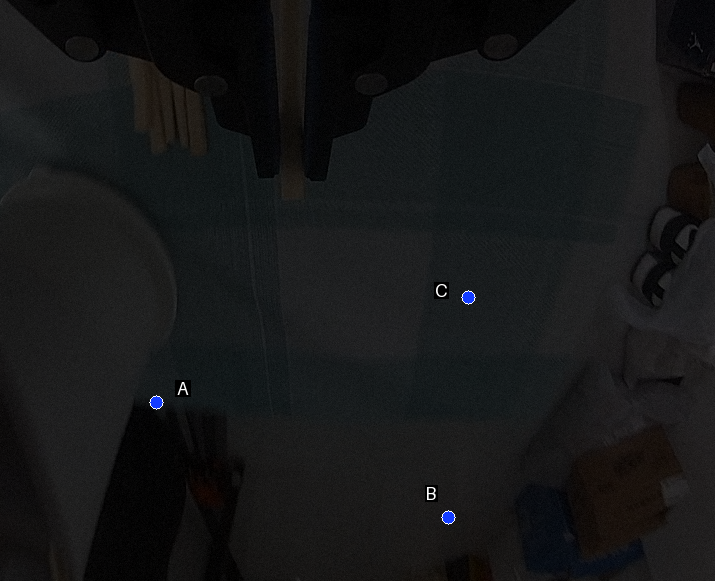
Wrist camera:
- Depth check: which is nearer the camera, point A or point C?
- The nearer one is point C.
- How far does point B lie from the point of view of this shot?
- 1.222 m, roughly.
